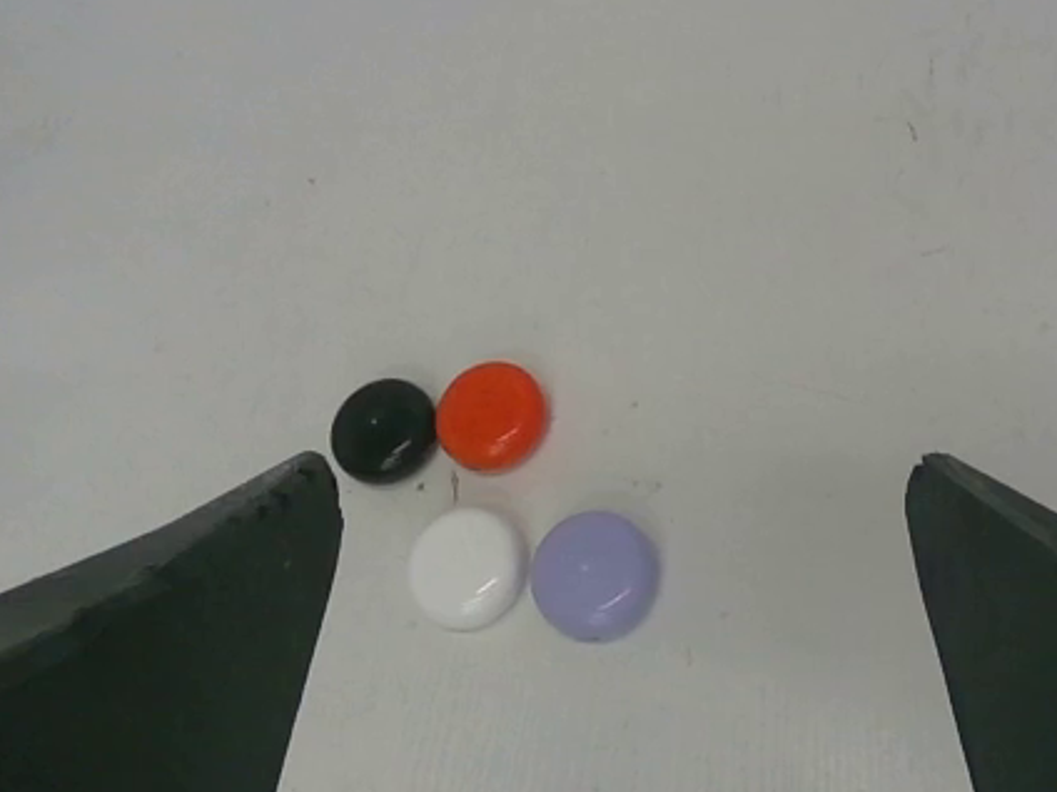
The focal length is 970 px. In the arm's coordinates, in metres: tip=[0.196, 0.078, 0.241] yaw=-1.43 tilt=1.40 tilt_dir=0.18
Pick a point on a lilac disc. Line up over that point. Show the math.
Lilac disc: pixel (594, 566)
Going straight down, the gripper lands at: (785, 717)
Error right in the image ≈ -0.066 m
Error up in the image ≈ 0.054 m
Image right, in the arm's axes = (cos(yaw), sin(yaw)) = (cos(-1.43), sin(-1.43)) = (0.140, -0.990)
Image up, in the arm's axes = (-sin(yaw), cos(yaw)) = (0.990, 0.140)
Move = error right × image right + error up × image up = -0.066 × (0.140, -0.990) + 0.054 × (0.990, 0.140) = (0.044, 0.073) m
Goal = tip + move = (0.196, 0.078) + (0.044, 0.073) = (0.240, 0.151) m
Distance to move = √(0.044² + 0.073²) = 0.085 m
Lined up to begin with (within 0.02 m)? 0.085 ≥ 0.02, so no
